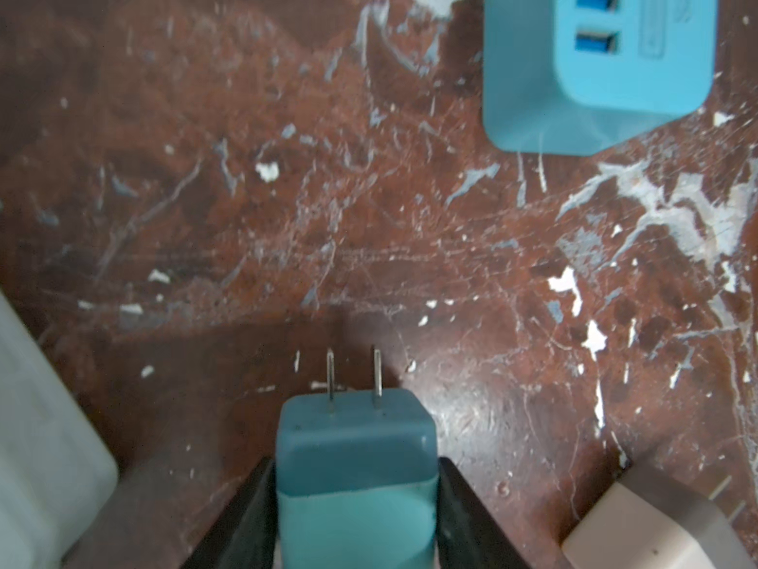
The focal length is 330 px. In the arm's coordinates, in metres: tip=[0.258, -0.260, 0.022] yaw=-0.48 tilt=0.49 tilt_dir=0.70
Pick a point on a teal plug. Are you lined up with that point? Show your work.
Teal plug: pixel (355, 455)
Going straight down, the gripper lands at: (356, 475)
Offset right in the image: about -0.004 m
Offset up in the image: about 0.014 m
Image right, in the arm's axes = (cos(yaw), sin(yaw)) = (cos(-0.48), sin(-0.48)) = (0.887, -0.462)
Image up, in the arm's axes = (-sin(yaw), cos(yaw)) = (0.462, 0.887)
Move = offset right * image right + offset up * image up = -0.004 * (0.887, -0.462) + 0.014 * (0.462, 0.887) = (0.003, 0.014) m
New position = tip + move = (0.258, -0.260) + (0.003, 0.014) = (0.261, -0.246) m
Distance to move = sqrt(0.003^2 + 0.014^2) = 0.014 m
Lined up (within 0.02 m)? 0.014 < 0.02, so yes
